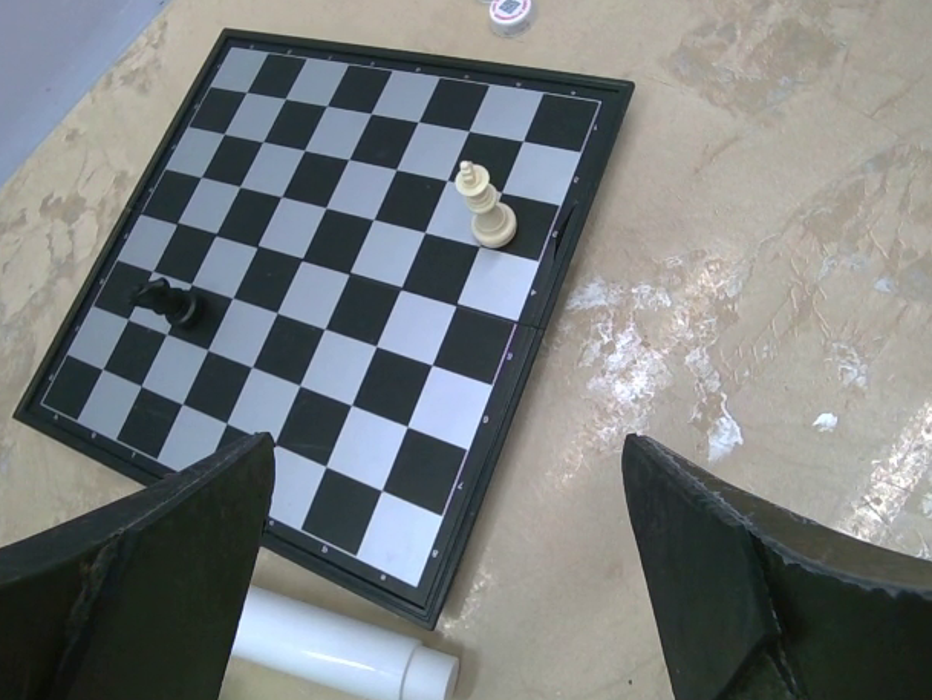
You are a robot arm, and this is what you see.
Prompt: Compared with the white tube, does the white cap at pixel (511,9) have more room between it and the photo's bottom edge?
Response: yes

Prompt: If someone behind the camera can't find the white cap at pixel (511,9), should I say check to the left or right of the white tube?
Response: right

Prompt: If the photo were rotated 180 degrees, would the white cap at pixel (511,9) be to the right or left of the white tube?
Response: left

